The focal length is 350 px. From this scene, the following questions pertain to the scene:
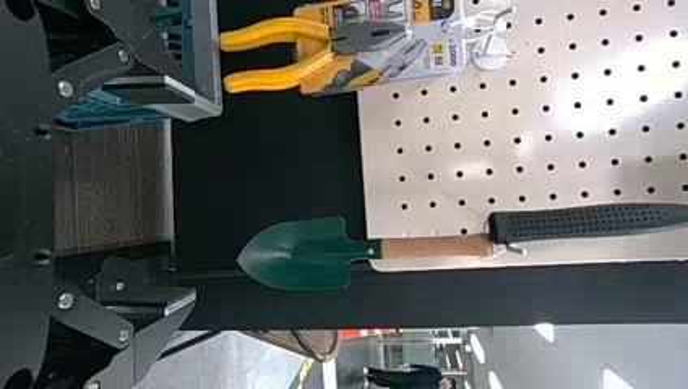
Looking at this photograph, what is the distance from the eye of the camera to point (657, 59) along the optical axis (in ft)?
1.186

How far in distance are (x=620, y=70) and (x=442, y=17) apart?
0.226 metres

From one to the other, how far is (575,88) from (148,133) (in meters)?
0.509

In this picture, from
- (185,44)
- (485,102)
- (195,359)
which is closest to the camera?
(185,44)

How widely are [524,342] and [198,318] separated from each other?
3256mm

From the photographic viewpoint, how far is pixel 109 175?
15.32 inches

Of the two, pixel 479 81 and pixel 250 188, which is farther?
pixel 250 188

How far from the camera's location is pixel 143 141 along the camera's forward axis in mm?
447

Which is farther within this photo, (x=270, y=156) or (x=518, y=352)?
(x=518, y=352)

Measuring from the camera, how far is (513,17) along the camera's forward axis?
372 millimetres

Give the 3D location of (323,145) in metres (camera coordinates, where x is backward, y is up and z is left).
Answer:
(-0.434, 0.059, 0.032)

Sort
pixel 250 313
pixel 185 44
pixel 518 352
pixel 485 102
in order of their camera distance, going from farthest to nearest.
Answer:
1. pixel 518 352
2. pixel 250 313
3. pixel 485 102
4. pixel 185 44

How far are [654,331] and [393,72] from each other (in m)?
3.428

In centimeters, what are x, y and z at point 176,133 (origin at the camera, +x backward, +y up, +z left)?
(-48.3, 8.2, 23.9)

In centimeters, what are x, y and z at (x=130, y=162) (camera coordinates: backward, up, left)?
(-42.1, 3.6, 26.3)

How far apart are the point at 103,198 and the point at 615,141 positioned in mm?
546

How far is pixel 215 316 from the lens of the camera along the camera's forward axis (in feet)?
1.489

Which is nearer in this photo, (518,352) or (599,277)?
(599,277)

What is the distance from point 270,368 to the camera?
7.779 feet

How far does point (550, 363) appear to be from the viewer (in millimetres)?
2890

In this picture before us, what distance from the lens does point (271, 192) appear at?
0.449 meters

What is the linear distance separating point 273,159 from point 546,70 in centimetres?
32.8

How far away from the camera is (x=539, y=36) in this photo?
373 millimetres
